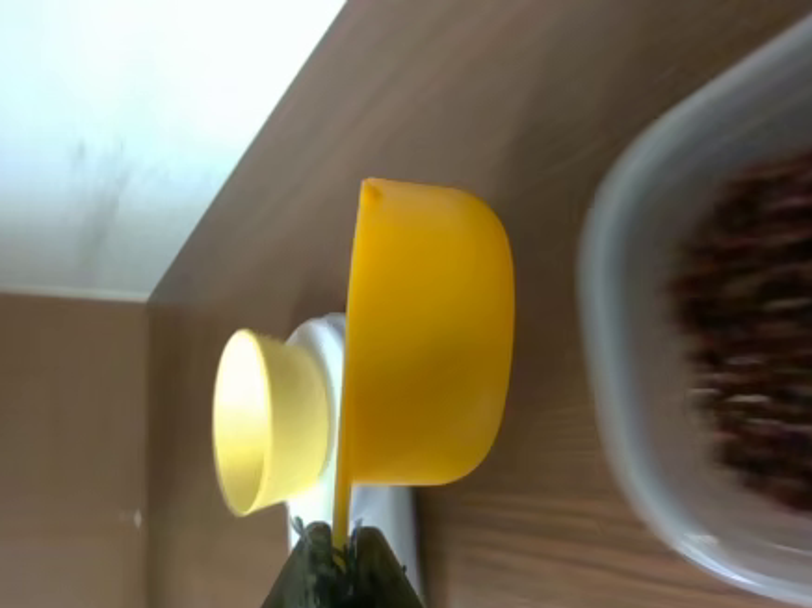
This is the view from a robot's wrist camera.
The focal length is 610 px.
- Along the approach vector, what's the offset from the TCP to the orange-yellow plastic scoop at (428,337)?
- 2.0cm.
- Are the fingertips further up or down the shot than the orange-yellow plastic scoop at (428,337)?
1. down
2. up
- 1
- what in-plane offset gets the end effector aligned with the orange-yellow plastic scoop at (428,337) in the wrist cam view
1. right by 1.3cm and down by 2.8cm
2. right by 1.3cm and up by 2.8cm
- 2
